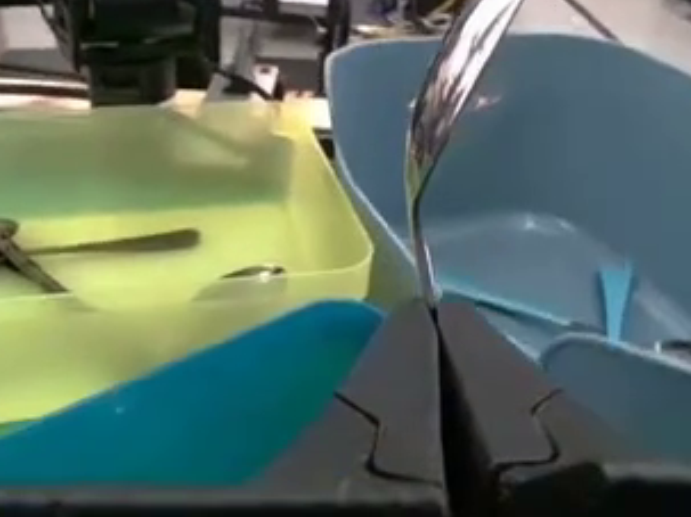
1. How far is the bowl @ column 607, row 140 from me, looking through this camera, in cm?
Close to 43.1 cm.
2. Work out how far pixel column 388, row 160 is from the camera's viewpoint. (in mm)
Estimated at 423 mm.
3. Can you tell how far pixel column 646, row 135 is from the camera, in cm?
That's 40.7 cm.
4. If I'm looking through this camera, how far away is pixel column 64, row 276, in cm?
Depth: 39.4 cm.
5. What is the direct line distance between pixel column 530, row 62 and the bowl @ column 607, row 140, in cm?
Roughly 6.5 cm.
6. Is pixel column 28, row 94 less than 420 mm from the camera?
No
